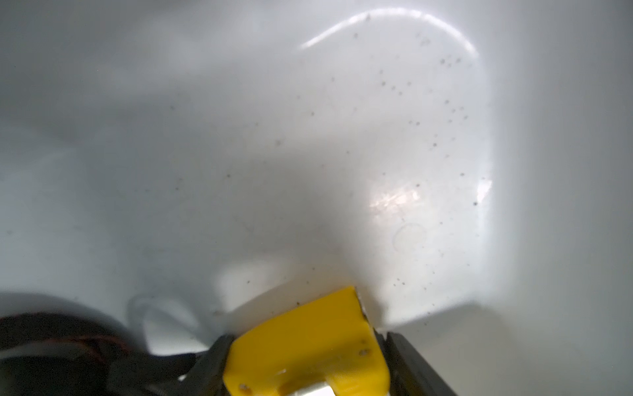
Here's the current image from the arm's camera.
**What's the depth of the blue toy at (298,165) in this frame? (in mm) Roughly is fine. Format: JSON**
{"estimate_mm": null}

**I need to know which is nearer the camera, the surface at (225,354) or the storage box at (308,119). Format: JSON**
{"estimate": "storage box at (308,119)"}

